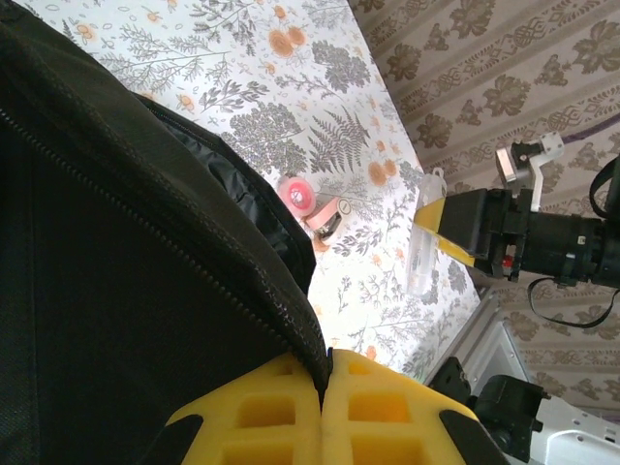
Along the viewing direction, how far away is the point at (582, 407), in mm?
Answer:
728 millimeters.
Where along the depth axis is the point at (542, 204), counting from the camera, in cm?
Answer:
63.6 centimeters.
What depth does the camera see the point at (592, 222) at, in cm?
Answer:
31.4 centimeters.
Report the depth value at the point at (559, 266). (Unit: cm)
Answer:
31.9 centimeters.
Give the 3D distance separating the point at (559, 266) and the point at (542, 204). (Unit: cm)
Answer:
37.3 centimeters.
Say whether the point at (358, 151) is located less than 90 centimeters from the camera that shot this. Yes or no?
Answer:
Yes.
